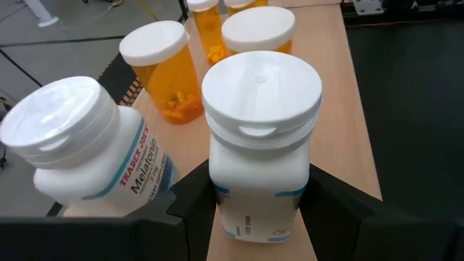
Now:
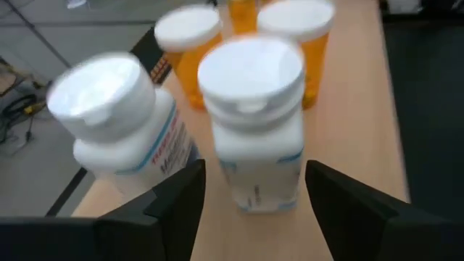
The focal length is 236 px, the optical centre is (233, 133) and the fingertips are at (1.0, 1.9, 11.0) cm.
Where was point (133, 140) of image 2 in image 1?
[98, 163]
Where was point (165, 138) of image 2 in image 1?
[134, 157]
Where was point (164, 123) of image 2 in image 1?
[131, 143]
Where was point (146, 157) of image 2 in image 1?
[113, 179]
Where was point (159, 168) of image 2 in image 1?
[130, 189]
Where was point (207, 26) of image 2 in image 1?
[174, 39]
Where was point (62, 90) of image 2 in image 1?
[12, 119]
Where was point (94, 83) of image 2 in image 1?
[50, 107]
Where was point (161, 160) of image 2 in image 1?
[131, 181]
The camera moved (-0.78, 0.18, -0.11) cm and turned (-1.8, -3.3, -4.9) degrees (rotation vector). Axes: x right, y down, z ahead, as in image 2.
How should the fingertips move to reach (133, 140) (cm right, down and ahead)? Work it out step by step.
Same point in image 1: (98, 163)
Lens distortion: small
Without the rotation = (98, 163) rotated by (1.8, 3.3, 4.9) degrees = (114, 144)
Shift in x = 114 - 133 = -19 px
Pixels from centre = 114 - 233 = -119 px
Depth = (focal length * move right - pixels from centre * move ahead) / shift = (236 * (-0.78) - (-119) * (-0.11)) / (-19) = (-184.08 - 13.09) / (-19) = -197.17 / (-19) = 10.4 cm
Right of the camera = (x - centre x) * depth / focal length = (133 - 233) * 10.4 / 236 = -4.4 cm
Down from the camera = (y - centre y) * depth / focal length = (140 - 133) * 10.4 / 236 = 0.3 cm
From the fingertips = (right, down, depth) - fingertips = (-4.4, 0.3, 10.4) - (1.0, 1.9, 11.0) = (-5.4, -1.6, -0.6) cm
Between the fingers? no
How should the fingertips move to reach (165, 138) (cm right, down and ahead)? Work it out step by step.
Same point in image 1: (134, 157)
Lens distortion: small
Without the rotation = (134, 157) rotated by (1.8, 3.3, 4.9) degrees = (148, 141)
Shift in x = 148 - 165 = -17 px
Pixels from centre = 148 - 233 = -85 px
Depth = (focal length * move right - pixels from centre * move ahead) / shift = (236 * (-0.78) - (-85) * (-0.11)) / (-17) = (-184.08 - 9.35) / (-17) = -193.43 / (-17) = 11.4 cm
Right of the camera = (x - centre x) * depth / focal length = (165 - 233) * 11.4 / 236 = -3.3 cm
Down from the camera = (y - centre y) * depth / focal length = (138 - 133) * 11.4 / 236 = 0.2 cm
From the fingertips = (right, down, depth) - fingertips = (-3.3, 0.2, 11.4) - (1.0, 1.9, 11.0) = (-4.3, -1.7, 0.4) cm
Between the fingers? maybe
